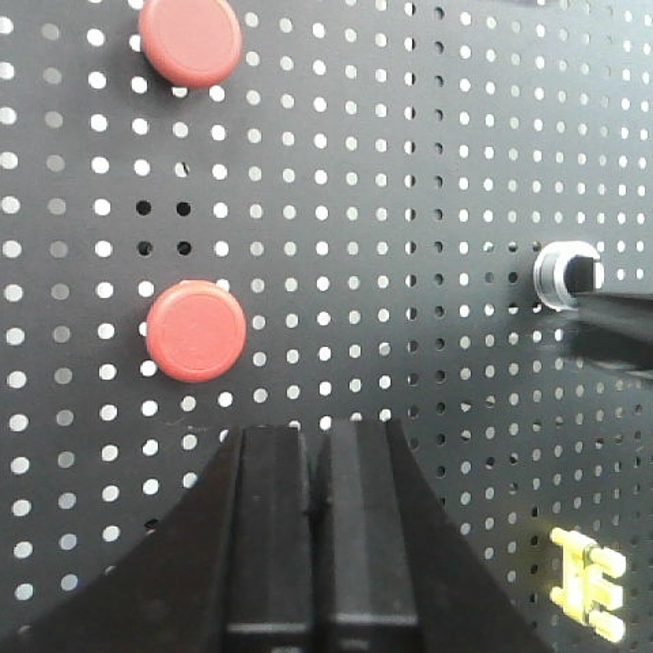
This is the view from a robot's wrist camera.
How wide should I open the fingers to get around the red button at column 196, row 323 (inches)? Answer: It measures about 1.5 in.
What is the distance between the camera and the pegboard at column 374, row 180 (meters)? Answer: It's roughly 0.314 m from the lens.
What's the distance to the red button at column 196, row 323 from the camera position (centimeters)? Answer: That's 25.7 cm.
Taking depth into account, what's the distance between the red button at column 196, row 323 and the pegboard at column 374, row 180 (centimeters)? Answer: That's roughly 11.3 cm.
